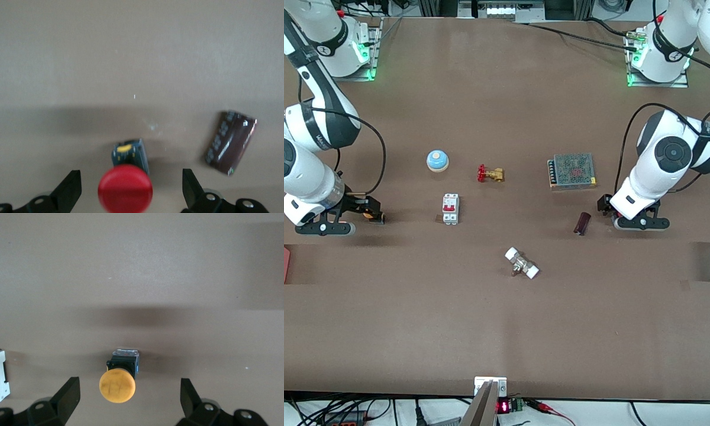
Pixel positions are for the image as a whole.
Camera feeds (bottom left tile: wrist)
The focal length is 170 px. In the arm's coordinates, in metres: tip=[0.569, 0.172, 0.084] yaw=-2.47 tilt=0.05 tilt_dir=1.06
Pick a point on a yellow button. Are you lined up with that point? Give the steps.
Yellow button: pixel (117, 385)
Spot straight below the gripper: (136, 362)
Gap right in the picture ≈ -0.016 m
Gap up in the picture ≈ -0.009 m
Picture right, in the arm's axes = (cos(yaw), sin(yaw)) = (cos(-2.47), sin(-2.47)) = (-0.783, -0.622)
Picture up, in the arm's axes = (-sin(yaw), cos(yaw)) = (0.622, -0.783)
Move = gap right * picture right + gap up * picture up = -0.016 * (-0.783, -0.622) + (-0.009) * (0.622, -0.783) = (0.007, 0.017) m
Goal = tip + move = (0.569, 0.172) + (0.007, 0.017) = (0.576, 0.189) m
Length of the move = sqrt(0.007^2 + 0.017^2) = 0.018 m
Lined up (within 0.02 m)? 0.018 < 0.02, so yes
